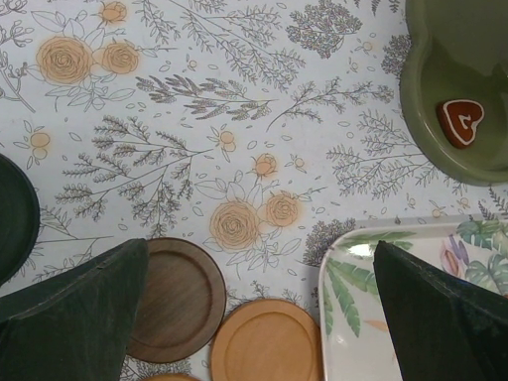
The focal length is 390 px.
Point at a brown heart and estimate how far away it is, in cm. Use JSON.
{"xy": [461, 116], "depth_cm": 35.9}
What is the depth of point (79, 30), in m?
0.301
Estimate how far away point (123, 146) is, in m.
0.297
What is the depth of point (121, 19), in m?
0.310
